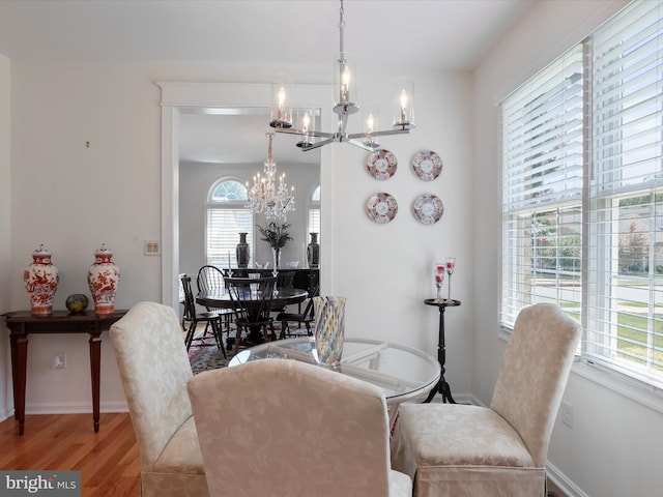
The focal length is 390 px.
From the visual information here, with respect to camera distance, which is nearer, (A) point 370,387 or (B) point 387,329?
(A) point 370,387

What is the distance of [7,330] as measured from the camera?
288 cm

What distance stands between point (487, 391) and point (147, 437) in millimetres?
2371

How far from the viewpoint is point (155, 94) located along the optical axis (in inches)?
117

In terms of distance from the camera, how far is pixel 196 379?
935 millimetres

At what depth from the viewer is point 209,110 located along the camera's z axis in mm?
3045

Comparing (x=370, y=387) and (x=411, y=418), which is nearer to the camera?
(x=370, y=387)

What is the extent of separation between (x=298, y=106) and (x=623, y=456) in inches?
111

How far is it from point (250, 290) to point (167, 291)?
1.55m

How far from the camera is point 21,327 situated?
2.64 m

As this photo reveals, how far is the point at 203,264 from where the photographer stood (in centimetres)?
692

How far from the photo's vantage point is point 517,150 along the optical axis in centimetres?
250

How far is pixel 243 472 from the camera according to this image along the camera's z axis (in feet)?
3.22

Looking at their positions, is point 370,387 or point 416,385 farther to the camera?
point 416,385

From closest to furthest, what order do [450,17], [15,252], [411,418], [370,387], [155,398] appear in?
[370,387]
[155,398]
[411,418]
[450,17]
[15,252]

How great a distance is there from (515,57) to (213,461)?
2745mm

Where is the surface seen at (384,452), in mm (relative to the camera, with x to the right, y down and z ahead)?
(126, 483, 914)

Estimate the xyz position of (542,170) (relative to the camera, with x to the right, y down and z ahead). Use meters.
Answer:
(1.20, -0.45, 2.21)

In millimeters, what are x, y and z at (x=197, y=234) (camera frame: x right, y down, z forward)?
(-2422, -252, 6984)

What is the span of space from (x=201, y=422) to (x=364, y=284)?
220 cm

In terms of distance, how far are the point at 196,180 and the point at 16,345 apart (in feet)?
15.6

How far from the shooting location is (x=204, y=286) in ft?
19.2

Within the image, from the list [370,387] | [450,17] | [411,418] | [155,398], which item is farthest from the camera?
[450,17]
